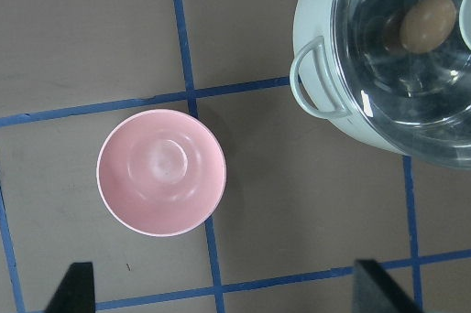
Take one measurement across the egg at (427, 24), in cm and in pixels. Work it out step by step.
True size ≈ 4.5 cm
Opposite edges: (411, 8), (444, 41)
Size in pixels = sqrt((444 - 411)^2 + (41 - 8)^2) = 47 px
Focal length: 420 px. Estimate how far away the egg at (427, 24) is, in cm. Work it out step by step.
Distance = focal length * true size / size in pixels = 420 * 4.5 / 47 = 40.2 cm
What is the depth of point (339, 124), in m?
0.453
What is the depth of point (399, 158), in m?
0.492
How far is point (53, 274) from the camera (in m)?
0.506
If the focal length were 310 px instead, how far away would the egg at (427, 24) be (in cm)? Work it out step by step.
Distance = focal length * true size / size in pixels = 310 * 4.5 / 47 = 29.7 cm
